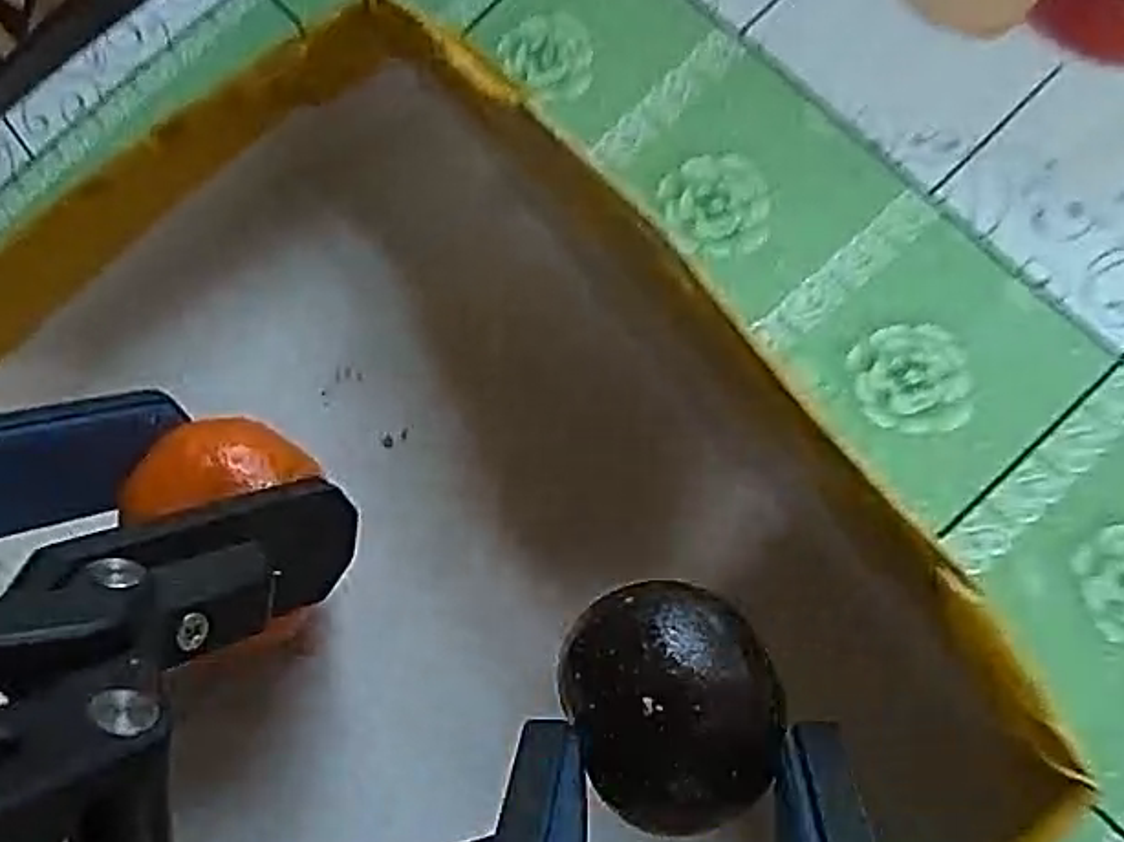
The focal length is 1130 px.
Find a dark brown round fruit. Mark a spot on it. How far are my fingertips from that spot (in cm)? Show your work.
Where the fingertips would meet: pixel (667, 782), depth ≈ 12.9 cm
Dark brown round fruit: pixel (672, 701), depth ≈ 11.6 cm
Ahead = object depth - fingertip depth = 11.6 - 12.9 = -1.3 cm
Right of the fingertips ≈ 0.0 cm
Down from the fingertips ≈ -1.3 cm
Distance = √(ahead² + right² + down²) = √((-1.3)² + 0.0² + (-1.3)²) = 1.8 cm
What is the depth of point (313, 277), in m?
0.209
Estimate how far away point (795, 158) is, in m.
0.201
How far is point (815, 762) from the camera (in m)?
0.109
